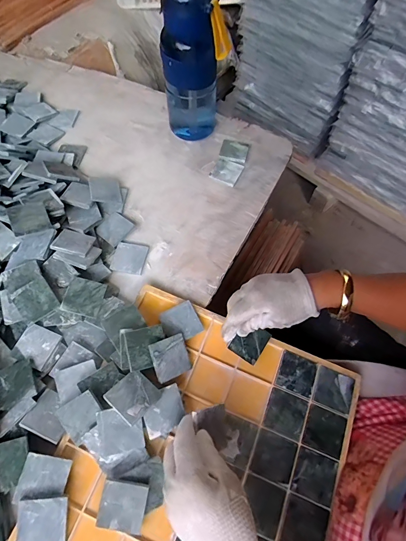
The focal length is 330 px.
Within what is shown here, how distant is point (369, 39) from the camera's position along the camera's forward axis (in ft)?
2.42

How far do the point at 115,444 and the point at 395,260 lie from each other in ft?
3.10

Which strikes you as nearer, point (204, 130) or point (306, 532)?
point (306, 532)

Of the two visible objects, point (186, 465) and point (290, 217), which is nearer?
point (186, 465)

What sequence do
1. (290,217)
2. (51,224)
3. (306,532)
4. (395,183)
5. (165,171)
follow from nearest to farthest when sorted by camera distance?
(306,532) → (51,224) → (165,171) → (395,183) → (290,217)

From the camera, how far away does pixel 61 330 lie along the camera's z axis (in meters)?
0.44

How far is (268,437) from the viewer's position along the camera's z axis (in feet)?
1.31

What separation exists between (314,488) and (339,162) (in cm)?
91.8

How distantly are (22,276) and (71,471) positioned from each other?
25.4 centimetres

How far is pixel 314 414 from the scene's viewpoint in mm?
412

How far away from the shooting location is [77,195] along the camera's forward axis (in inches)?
20.09

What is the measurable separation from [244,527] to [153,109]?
2.178 feet

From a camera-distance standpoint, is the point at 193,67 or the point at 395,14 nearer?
the point at 193,67

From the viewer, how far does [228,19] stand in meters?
1.06

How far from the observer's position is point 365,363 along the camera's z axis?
1.502 ft

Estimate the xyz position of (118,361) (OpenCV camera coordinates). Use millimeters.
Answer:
(-106, 113, 407)

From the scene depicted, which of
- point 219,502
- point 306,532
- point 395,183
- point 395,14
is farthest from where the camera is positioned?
point 395,183

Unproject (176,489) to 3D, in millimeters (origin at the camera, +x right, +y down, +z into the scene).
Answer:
(-24, 193, 287)

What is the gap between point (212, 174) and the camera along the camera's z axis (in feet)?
1.82

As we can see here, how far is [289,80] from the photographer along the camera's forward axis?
93.1 centimetres

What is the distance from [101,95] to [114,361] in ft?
1.79

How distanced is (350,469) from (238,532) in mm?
181

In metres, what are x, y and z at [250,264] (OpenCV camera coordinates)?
(0.095, -0.012, 0.644)
